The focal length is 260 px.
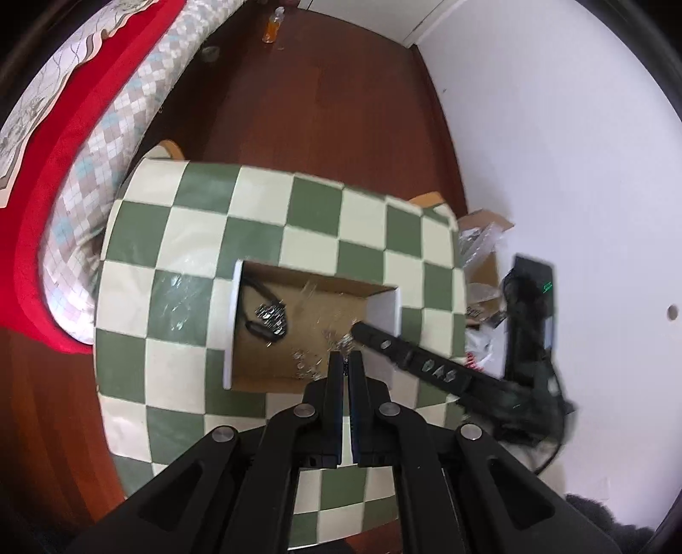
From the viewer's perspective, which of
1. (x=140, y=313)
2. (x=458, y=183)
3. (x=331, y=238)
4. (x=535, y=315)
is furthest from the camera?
(x=458, y=183)

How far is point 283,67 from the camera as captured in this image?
87.3 cm

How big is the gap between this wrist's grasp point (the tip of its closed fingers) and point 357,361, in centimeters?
1.8

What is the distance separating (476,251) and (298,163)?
0.74 m

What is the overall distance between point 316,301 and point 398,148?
104.5cm

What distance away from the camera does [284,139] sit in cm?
83.0

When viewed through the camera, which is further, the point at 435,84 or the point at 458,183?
the point at 435,84

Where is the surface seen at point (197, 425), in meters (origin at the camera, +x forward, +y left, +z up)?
(0.240, 0.170, -0.159)

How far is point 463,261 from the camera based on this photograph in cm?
93.9

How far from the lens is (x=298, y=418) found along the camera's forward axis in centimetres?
7.3

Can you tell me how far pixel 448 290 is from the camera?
0.43 meters

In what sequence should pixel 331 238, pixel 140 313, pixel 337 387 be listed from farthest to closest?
1. pixel 331 238
2. pixel 140 313
3. pixel 337 387

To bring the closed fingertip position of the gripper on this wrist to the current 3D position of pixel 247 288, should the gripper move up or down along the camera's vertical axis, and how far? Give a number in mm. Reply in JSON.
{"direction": "up", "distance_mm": 36}

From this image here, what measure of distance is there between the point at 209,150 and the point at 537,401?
96.7 cm

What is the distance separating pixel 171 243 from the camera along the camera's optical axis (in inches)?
10.16

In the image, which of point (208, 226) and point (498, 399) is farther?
point (208, 226)

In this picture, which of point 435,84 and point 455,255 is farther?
point 435,84

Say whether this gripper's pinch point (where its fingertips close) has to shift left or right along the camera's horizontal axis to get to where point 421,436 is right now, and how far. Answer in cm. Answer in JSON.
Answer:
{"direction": "right", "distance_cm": 2.3}

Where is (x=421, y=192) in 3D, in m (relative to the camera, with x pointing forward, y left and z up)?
(1.093, -0.359, 0.439)

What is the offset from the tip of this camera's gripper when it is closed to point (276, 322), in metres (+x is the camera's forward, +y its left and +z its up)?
(0.155, 0.074, -0.003)

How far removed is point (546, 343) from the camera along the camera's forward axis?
11.8 centimetres

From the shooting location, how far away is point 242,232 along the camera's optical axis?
29.8 cm

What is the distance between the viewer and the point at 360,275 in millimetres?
362

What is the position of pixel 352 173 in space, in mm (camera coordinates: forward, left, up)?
(939, -36, 447)

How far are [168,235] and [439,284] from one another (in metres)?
0.41

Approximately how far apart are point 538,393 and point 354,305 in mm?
262

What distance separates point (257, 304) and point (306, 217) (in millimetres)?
132
